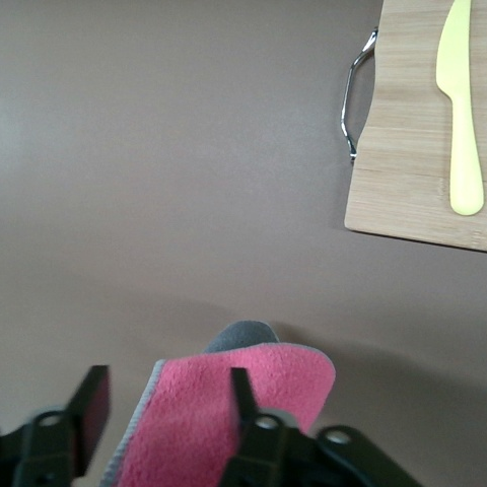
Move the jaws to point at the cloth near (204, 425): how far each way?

14 millimetres right, then 10 millimetres down

